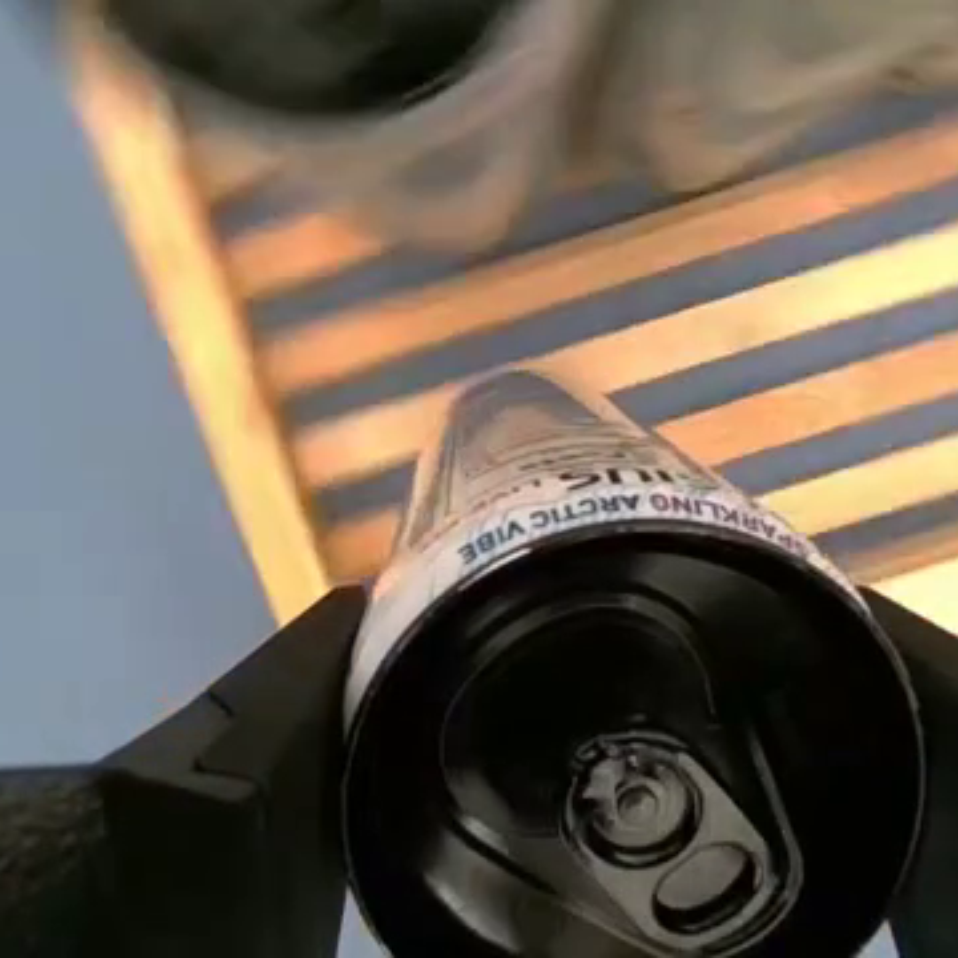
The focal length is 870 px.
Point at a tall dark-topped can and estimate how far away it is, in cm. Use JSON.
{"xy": [634, 762], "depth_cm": 7.0}
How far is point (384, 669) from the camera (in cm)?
6.9
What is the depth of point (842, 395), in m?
0.223
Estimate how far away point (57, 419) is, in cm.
23.4
